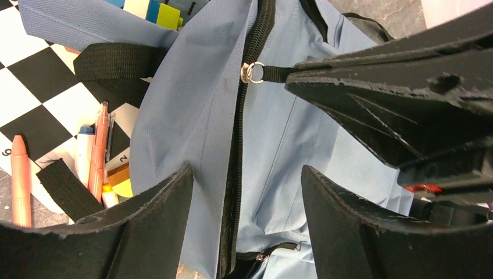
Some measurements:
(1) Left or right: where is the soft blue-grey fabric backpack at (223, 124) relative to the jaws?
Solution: left
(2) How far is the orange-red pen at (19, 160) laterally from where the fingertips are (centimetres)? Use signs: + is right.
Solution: -19.4
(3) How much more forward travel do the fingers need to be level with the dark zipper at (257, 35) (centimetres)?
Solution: 5.8
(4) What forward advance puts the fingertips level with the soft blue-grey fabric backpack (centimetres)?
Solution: 1.3
